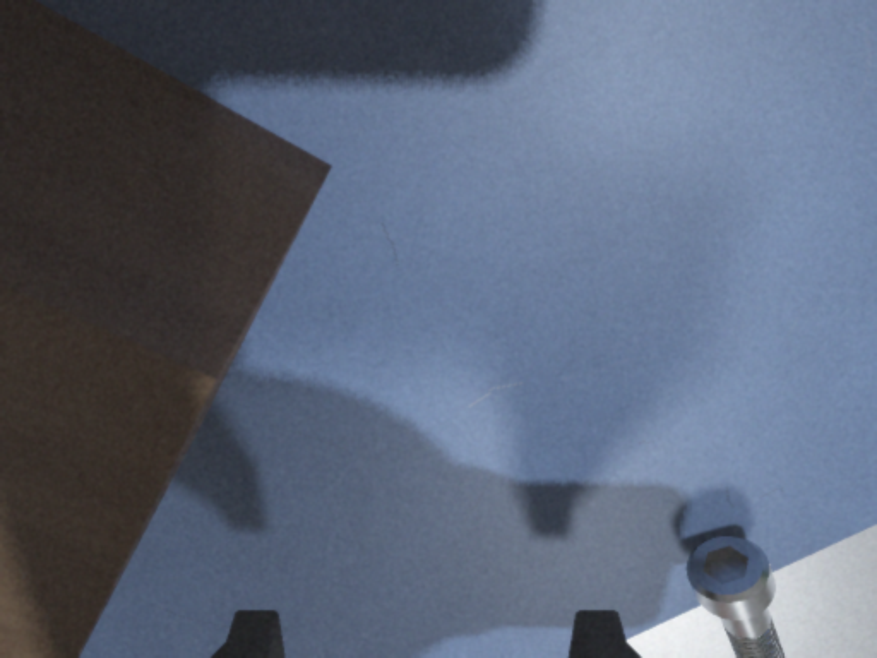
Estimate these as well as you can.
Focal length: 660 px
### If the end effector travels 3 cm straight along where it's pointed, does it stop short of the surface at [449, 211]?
no

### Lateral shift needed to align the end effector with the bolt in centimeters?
right by 4.7

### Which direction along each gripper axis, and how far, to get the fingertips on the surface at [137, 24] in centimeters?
left by 3.1, up by 8.3, forward by 1.4

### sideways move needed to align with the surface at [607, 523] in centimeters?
right by 3.0

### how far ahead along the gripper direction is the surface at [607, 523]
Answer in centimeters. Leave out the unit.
1.5

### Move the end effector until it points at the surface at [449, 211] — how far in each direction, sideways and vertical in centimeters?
right by 0.3, up by 6.2

